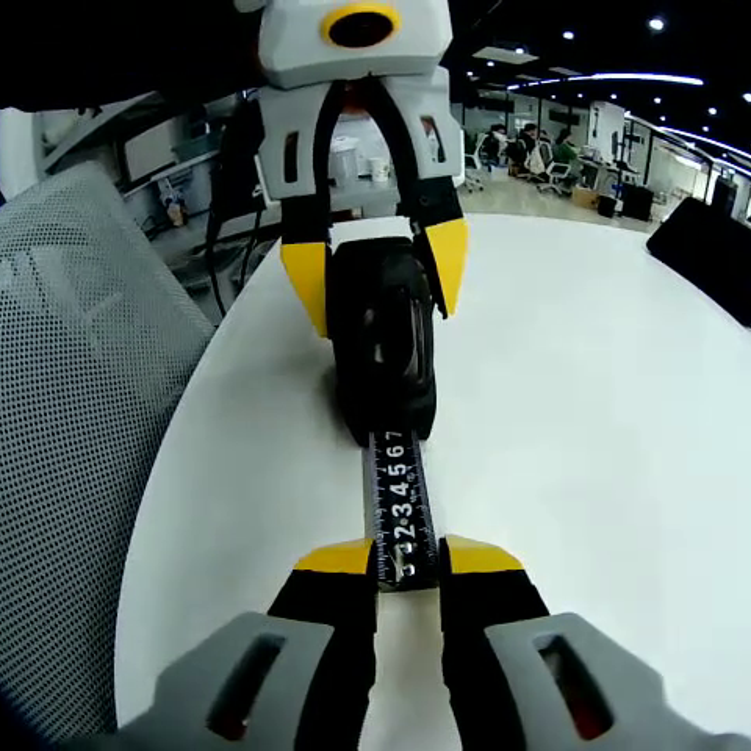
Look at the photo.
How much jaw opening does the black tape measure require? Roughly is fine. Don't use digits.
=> one inch
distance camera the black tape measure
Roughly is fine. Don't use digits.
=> four inches
